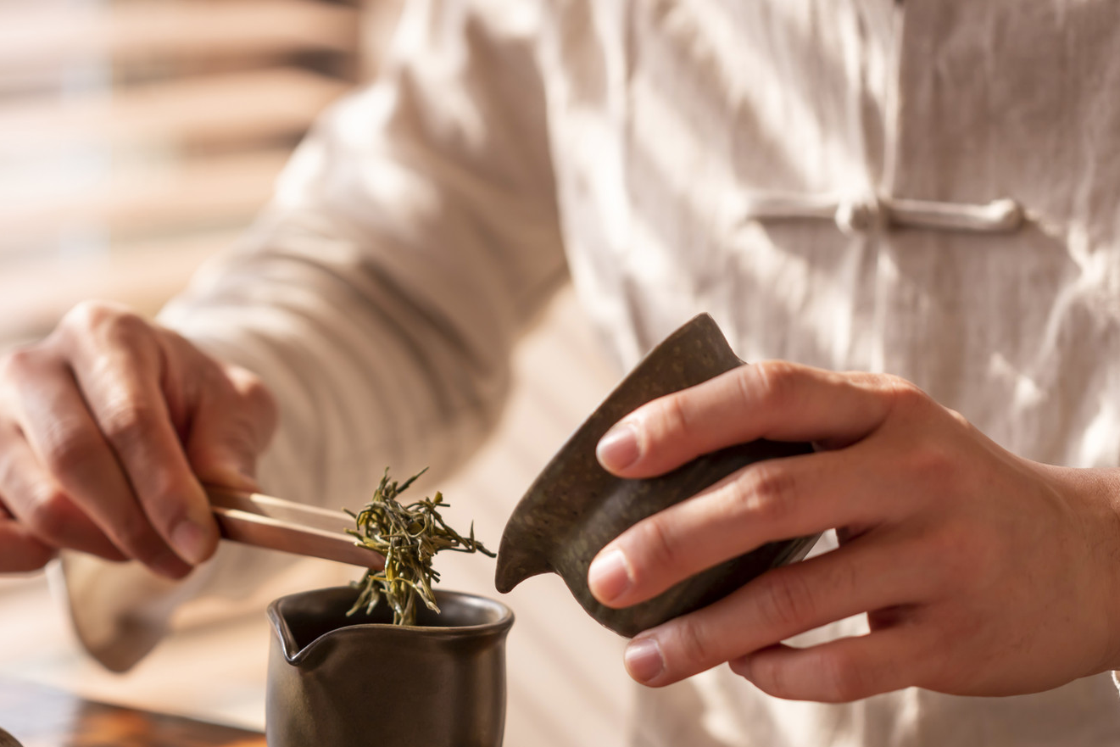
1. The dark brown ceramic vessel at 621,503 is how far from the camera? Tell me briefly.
Close to 718 millimetres.
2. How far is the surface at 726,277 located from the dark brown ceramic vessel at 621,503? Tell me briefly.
They're about 370 millimetres apart.
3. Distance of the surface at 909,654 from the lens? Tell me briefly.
About 761 millimetres from the camera.
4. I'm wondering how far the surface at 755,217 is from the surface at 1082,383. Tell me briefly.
Approximately 157 millimetres.
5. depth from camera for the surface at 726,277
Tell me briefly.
It's 1066 millimetres away.
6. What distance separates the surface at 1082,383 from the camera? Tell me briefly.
Estimated at 961 millimetres.
